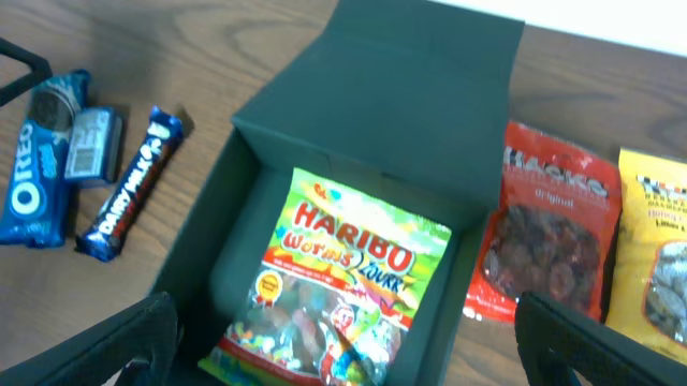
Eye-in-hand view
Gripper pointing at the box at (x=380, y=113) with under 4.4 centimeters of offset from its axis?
Yes
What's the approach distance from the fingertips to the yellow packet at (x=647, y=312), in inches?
Approximately 4.7 inches
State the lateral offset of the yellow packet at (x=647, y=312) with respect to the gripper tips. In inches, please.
Right: 8.7 inches
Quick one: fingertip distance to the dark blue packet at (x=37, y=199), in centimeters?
Approximately 34.7 centimeters
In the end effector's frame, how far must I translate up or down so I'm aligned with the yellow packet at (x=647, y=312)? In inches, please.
Down: 4.4 inches
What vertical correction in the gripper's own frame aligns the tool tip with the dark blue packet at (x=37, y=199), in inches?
Down: 2.5 inches
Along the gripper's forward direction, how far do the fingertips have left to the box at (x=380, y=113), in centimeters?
Approximately 21.6 centimeters
